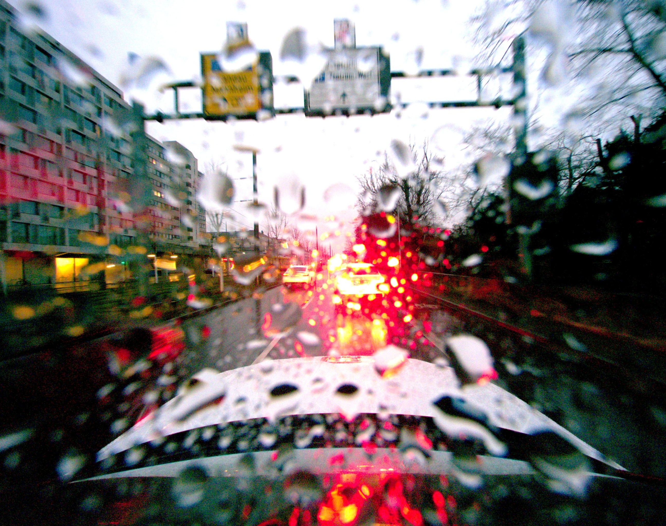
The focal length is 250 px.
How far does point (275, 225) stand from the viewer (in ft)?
74.2

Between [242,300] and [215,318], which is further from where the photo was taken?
[242,300]

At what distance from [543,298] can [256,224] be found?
51.5ft

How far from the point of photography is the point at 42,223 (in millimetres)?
31269

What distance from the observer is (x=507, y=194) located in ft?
22.3

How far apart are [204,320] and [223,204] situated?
737 centimetres

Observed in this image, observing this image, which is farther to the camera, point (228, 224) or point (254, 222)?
point (254, 222)

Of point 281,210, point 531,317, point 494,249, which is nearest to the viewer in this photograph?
point 531,317

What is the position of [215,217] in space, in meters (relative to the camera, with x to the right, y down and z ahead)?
(-5.88, -2.09, 12.04)

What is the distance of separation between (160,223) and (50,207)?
23127 millimetres

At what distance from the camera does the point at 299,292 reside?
584 inches

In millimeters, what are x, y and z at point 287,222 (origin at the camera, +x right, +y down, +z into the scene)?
(-4541, -3504, 22411)

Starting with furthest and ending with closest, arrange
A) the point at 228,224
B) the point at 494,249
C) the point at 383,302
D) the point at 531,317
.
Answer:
the point at 494,249 > the point at 228,224 > the point at 383,302 > the point at 531,317

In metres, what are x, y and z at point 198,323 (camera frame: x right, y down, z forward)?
(-3.58, 1.58, 6.40)

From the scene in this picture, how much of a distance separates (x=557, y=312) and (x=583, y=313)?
60 centimetres

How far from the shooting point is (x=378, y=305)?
8.18m

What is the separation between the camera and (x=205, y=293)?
12.7m

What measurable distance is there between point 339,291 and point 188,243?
265ft

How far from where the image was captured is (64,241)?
110 ft

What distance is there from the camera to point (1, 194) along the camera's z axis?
27.6 meters

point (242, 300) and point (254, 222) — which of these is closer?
point (242, 300)

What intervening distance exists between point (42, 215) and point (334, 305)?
44304 mm

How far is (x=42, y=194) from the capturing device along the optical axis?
31666mm
